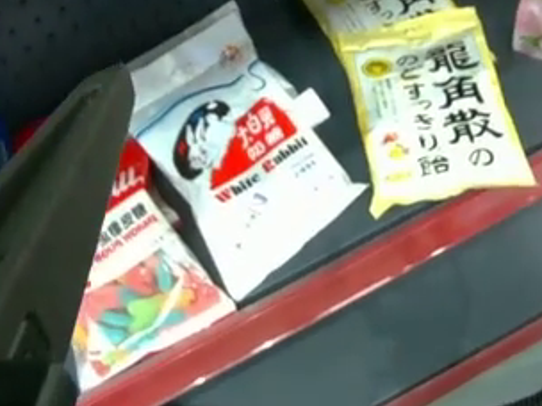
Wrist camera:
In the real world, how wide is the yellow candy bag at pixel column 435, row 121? about 12.5 cm
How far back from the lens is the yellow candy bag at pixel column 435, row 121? about 49.9 cm
